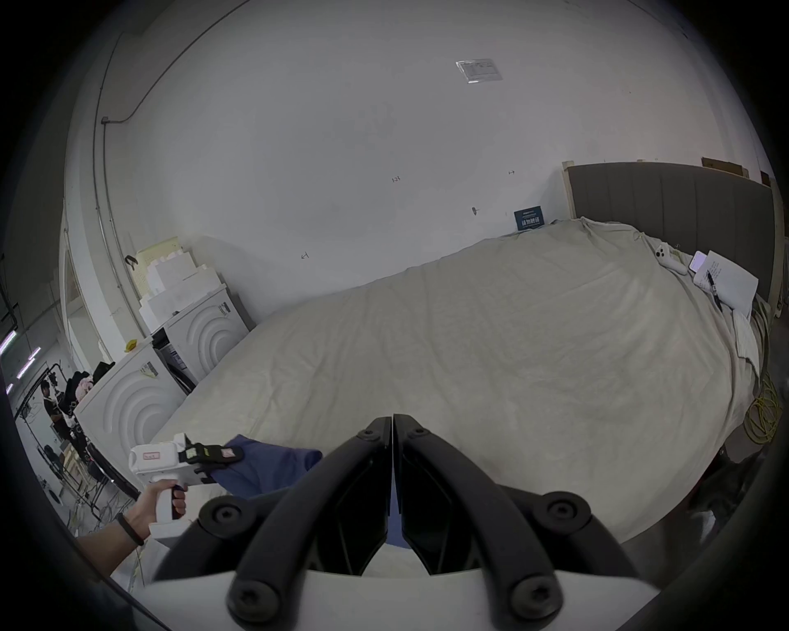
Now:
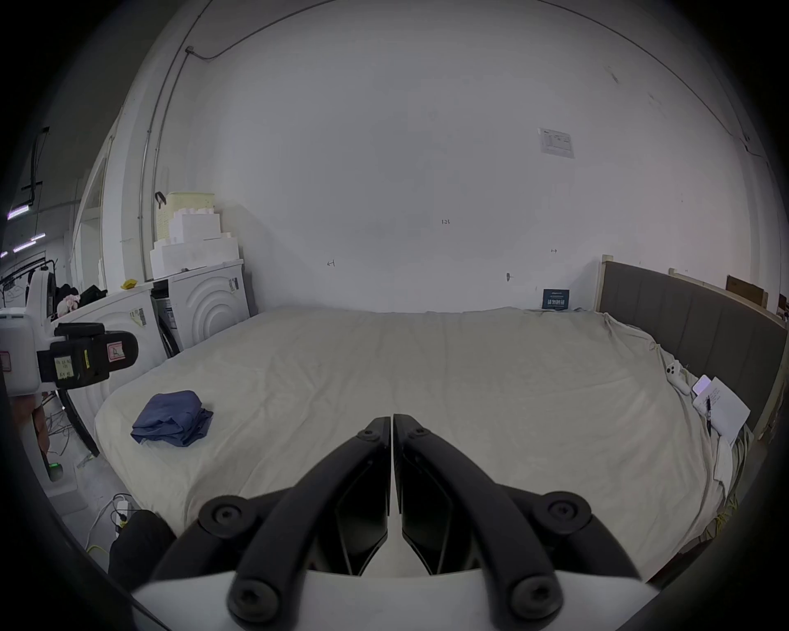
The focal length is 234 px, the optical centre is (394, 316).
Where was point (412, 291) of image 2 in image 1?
[387, 255]
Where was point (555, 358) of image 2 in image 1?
[536, 271]
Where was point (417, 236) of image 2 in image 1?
[374, 202]
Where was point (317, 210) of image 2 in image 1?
[275, 213]
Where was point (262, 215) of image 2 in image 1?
[228, 237]
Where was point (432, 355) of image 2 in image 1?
[415, 304]
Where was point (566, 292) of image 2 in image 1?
[537, 209]
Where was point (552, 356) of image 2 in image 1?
[532, 270]
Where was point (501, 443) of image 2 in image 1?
[491, 363]
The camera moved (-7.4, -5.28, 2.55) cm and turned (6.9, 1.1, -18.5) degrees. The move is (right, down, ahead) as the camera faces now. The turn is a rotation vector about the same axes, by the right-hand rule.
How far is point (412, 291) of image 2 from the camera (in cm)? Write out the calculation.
Match in image 1: (387, 255)
Lens distortion: small
With the camera's turn undone = (387, 255) rotated by (-6.9, -1.1, 18.5) degrees = (398, 284)
Disparity in x = 398 - 412 = -14 px
Pixels from centre = 398 - 394 = 4 px
Depth = (focal length * move right - pixels from centre * move ahead) / disparity = (234 * (-7.4) - 4 * 2.55) / (-14) = (-1731.6 - 10.2) / (-14) = -1741.8 / (-14) = 124.4 cm
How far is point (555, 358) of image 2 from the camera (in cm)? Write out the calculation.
Match in image 1: (536, 271)
Lens distortion: too large to triangulate
Depth by eye ~ 62.9 cm
